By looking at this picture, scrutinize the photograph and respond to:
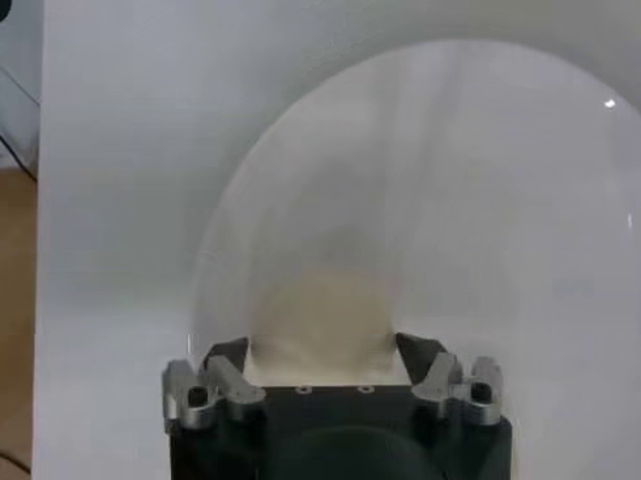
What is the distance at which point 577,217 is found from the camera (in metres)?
0.269

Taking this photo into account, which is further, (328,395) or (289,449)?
(328,395)

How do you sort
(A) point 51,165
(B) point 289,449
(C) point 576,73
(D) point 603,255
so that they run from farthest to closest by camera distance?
(D) point 603,255
(C) point 576,73
(A) point 51,165
(B) point 289,449

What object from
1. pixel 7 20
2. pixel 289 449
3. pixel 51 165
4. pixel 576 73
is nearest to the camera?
pixel 289 449

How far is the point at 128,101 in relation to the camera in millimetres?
224

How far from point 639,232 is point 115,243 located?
312 mm

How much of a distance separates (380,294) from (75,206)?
17.3 cm

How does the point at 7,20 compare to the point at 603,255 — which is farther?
the point at 7,20

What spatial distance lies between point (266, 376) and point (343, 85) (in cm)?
16.9

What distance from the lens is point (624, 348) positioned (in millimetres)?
281

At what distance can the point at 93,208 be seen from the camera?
0.731ft

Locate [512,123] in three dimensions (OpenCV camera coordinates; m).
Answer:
(0.110, -0.067, 0.252)

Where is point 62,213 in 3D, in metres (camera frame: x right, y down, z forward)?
(-0.136, -0.014, 0.220)

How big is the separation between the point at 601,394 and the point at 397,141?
211mm

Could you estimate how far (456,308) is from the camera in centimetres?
26.1

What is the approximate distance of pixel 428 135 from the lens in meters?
0.245

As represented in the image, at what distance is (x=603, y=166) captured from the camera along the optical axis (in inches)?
10.38

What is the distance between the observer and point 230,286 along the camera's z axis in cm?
22.8

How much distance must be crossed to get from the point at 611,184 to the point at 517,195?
59mm

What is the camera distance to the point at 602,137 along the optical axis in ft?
0.850

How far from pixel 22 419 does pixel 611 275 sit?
114.3 centimetres

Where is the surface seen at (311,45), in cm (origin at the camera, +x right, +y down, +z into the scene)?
(-0.5, -10.9, 24.1)

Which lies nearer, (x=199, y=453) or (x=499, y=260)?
(x=199, y=453)
